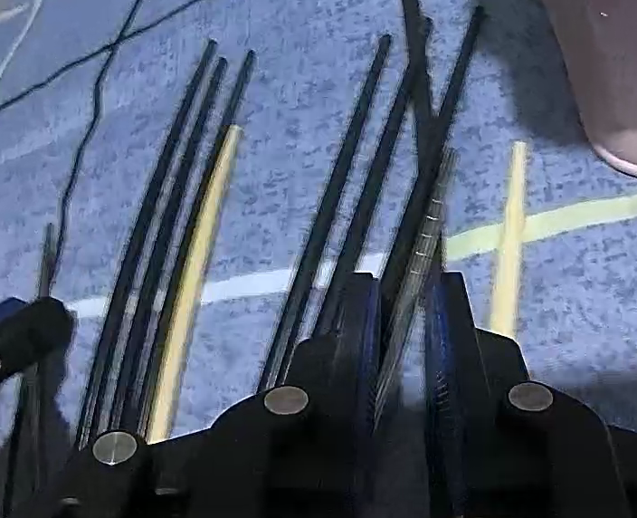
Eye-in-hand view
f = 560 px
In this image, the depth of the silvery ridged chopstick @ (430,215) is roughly 14cm.
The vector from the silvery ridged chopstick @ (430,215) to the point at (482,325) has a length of 3cm.
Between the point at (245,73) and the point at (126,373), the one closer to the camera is the point at (126,373).
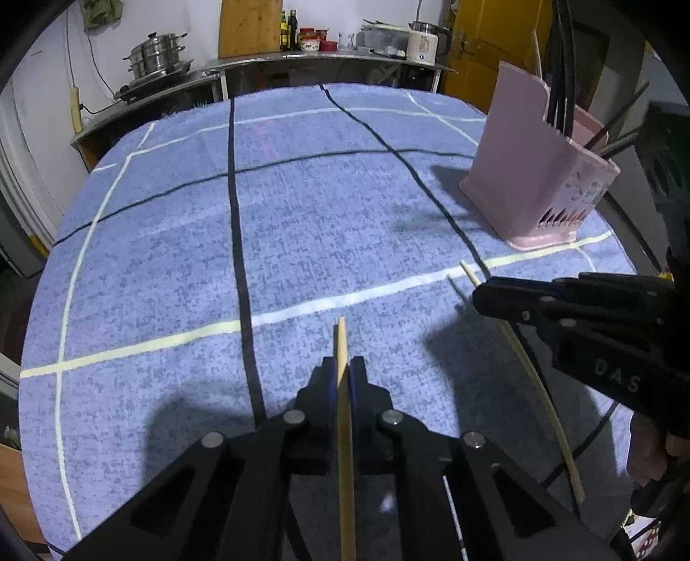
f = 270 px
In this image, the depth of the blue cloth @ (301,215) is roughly 19cm.
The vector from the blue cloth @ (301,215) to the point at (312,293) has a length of 7cm.
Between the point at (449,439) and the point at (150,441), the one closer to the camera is the point at (449,439).
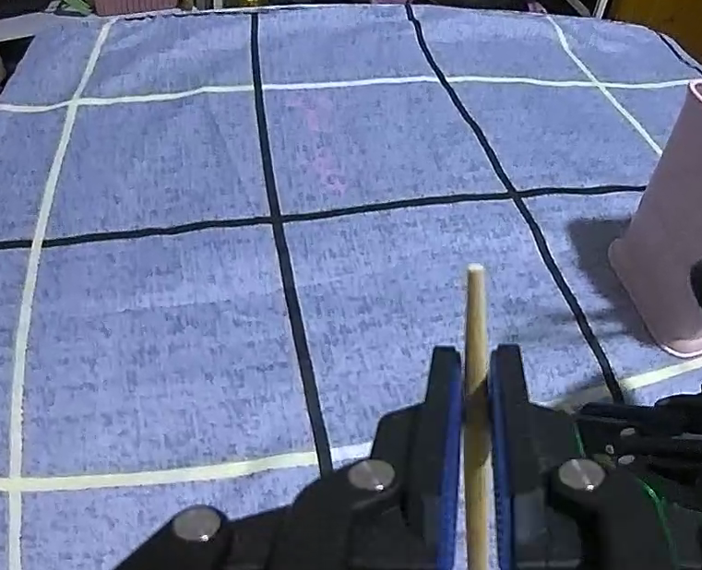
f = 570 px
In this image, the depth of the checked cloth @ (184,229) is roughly 35cm.
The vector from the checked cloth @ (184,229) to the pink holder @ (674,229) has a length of 29cm.
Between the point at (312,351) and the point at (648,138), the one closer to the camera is the point at (312,351).
